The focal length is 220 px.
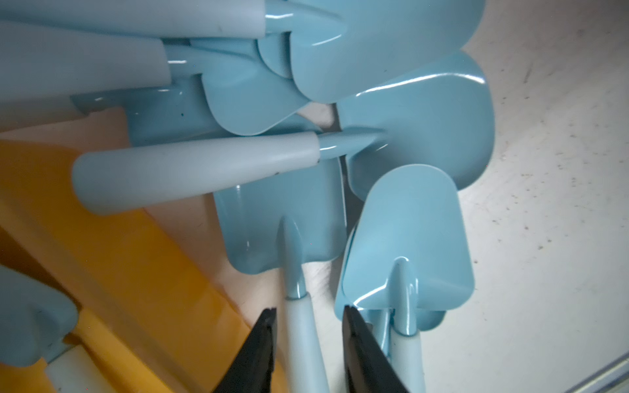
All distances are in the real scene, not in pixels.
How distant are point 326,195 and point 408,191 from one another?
4.4 centimetres

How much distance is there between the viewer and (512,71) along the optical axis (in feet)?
0.406

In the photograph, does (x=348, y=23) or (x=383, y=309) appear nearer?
(x=348, y=23)

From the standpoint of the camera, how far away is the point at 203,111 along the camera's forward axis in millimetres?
115

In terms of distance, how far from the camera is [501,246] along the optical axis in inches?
5.70

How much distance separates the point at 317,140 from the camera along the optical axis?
0.110 meters

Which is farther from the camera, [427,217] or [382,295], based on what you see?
[382,295]

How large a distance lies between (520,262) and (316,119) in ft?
0.530

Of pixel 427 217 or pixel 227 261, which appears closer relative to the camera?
pixel 427 217

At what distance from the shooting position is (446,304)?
0.437 ft

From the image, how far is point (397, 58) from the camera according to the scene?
10.8 cm

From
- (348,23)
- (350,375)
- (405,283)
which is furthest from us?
(405,283)

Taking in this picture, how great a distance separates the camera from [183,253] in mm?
139

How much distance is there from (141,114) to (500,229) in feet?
0.718

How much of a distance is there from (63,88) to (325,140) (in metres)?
0.104

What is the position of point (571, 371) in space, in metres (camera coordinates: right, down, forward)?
(0.195, 0.126, 0.165)

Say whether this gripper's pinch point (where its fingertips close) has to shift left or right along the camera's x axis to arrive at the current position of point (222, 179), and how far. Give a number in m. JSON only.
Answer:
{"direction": "left", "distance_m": 0.039}

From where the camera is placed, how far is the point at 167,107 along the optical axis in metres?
0.113

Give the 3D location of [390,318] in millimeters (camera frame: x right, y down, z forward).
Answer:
(52, 77, 143)

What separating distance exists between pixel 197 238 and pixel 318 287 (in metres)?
0.084

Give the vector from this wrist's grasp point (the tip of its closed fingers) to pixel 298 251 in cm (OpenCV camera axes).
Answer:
(-0.8, -1.7, 3.8)

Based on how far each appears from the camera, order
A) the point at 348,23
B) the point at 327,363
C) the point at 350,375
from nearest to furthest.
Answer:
1. the point at 350,375
2. the point at 348,23
3. the point at 327,363

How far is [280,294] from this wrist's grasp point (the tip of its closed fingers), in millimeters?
60

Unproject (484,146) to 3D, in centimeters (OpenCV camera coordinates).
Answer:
(9.8, -2.4, 12.4)

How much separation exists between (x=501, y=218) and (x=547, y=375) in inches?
5.08

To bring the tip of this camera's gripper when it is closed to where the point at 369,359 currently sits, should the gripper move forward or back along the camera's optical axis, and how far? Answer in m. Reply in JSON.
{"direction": "back", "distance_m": 0.029}

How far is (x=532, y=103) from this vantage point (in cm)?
12.7
